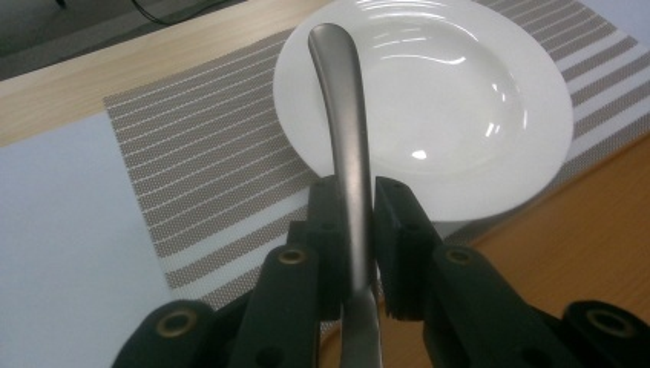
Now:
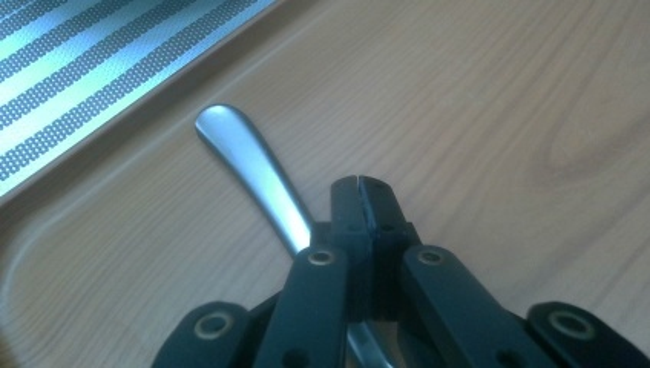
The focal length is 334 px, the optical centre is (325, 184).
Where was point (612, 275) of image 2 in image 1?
out of view
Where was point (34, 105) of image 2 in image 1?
hidden
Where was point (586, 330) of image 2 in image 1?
on the gripper
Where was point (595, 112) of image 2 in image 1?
out of view
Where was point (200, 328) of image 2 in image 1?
on the gripper
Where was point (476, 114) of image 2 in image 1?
hidden
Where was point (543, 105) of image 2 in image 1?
out of view
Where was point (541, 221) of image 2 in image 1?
out of view
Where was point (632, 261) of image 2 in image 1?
out of view
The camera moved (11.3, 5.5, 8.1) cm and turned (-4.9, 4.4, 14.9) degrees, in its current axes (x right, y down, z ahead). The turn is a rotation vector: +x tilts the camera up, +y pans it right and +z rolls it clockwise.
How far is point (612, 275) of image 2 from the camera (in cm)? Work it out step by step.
Same point in image 1: out of view, so can't triangulate
Depth by eye ≈ 10.8 cm
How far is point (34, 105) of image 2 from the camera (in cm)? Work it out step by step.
Same point in image 1: hidden, so can't triangulate
Depth by eye ≈ 13.8 cm
